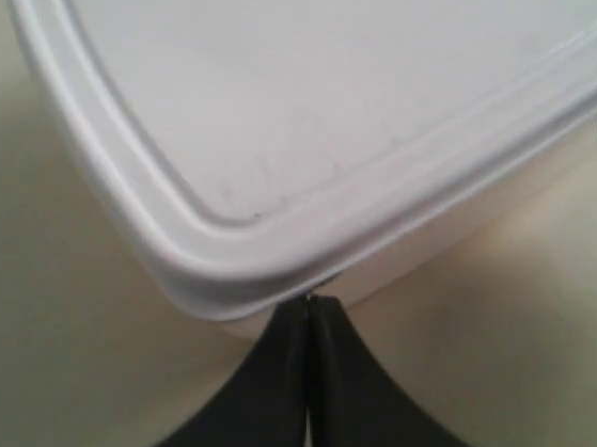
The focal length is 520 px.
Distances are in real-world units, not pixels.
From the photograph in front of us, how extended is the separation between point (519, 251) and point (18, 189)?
171 mm

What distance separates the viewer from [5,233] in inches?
7.06

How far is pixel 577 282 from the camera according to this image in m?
0.164

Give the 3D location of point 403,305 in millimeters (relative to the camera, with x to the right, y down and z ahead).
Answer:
(32, 25, 163)

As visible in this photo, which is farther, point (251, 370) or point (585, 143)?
point (585, 143)

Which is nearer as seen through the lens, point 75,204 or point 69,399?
point 69,399

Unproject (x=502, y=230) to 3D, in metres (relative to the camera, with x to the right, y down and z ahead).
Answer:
(0.067, 0.002, 0.173)

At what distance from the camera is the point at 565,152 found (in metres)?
0.186

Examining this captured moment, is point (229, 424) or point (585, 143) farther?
point (585, 143)

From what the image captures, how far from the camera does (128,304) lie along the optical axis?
0.167 m

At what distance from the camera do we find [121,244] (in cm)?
17.6

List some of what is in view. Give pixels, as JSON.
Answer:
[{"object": "container", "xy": [320, 91]}]

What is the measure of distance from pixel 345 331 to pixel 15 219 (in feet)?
0.443

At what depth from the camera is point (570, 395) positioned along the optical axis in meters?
0.150

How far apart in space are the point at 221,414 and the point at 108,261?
11.4 cm

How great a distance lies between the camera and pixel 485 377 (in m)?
0.153

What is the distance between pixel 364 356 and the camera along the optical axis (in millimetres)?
90

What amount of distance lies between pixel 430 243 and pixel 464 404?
0.048 metres
